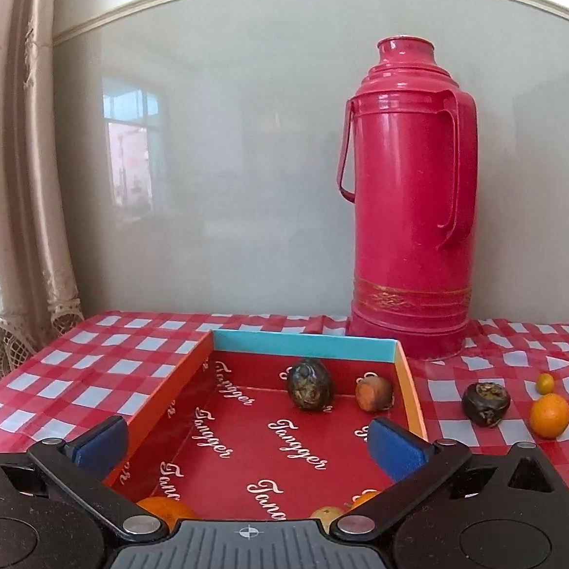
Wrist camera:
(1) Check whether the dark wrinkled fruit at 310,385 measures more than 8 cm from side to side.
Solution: no
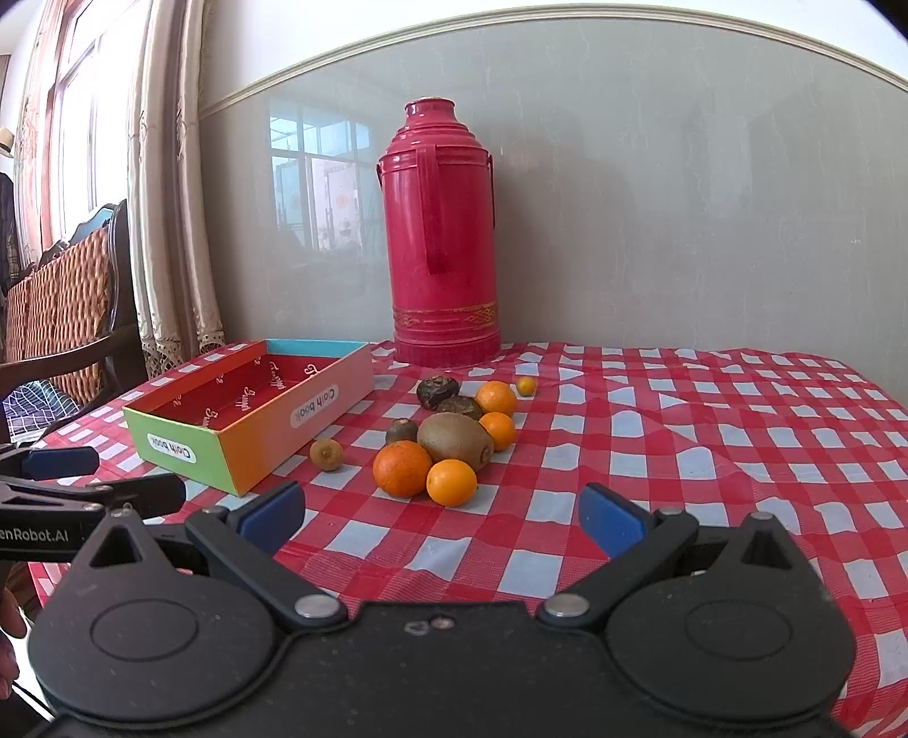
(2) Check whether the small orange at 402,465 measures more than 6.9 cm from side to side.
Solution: no
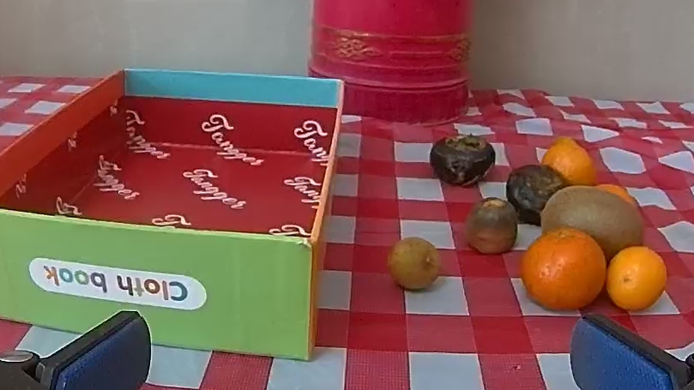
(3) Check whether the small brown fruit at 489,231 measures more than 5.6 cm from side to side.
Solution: no
